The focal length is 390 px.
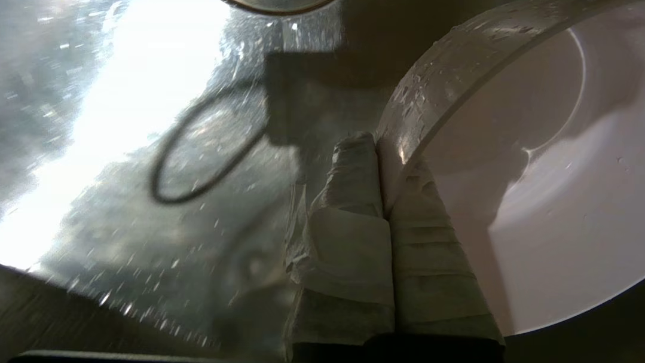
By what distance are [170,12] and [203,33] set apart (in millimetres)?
20

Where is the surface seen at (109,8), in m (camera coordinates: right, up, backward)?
(-0.117, 0.095, -0.213)

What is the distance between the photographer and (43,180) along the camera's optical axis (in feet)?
0.745

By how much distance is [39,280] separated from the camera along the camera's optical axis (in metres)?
0.247

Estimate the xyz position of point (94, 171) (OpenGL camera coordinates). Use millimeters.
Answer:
(-135, 6, -234)

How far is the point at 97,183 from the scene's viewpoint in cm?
23.9

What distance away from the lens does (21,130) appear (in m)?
0.232

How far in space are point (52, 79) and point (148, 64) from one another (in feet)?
0.175

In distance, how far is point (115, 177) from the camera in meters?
0.246

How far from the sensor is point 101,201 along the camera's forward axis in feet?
0.800

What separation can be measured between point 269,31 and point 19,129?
0.516 ft

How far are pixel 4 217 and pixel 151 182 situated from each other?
7.9 centimetres

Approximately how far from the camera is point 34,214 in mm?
232

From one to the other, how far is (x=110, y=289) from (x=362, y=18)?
9.50 inches

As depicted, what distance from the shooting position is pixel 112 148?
0.236m

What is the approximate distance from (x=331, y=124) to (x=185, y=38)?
10.4 cm

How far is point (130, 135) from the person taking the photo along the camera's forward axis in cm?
24.1

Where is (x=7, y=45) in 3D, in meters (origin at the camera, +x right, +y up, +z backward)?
(-0.171, 0.074, -0.214)
